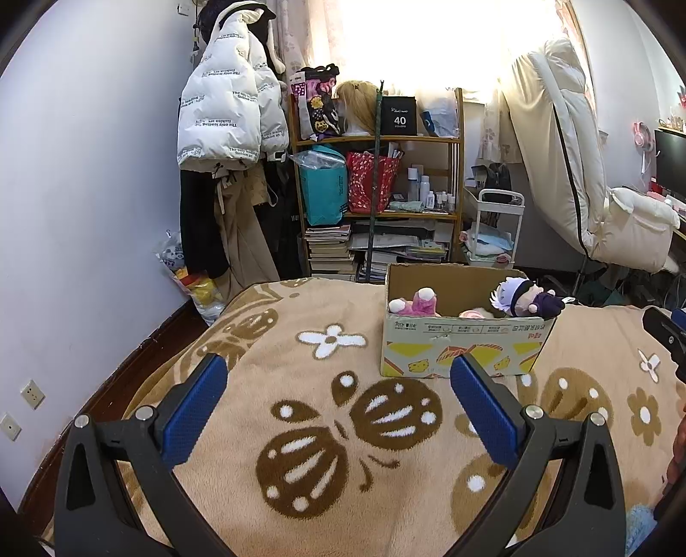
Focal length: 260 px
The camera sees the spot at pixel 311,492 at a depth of 22 cm.
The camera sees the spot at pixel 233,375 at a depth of 37 cm.
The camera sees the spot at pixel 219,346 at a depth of 44 cm.
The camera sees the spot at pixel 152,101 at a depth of 74 cm.
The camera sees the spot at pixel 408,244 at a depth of 113 cm.
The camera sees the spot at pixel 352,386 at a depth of 34 cm.
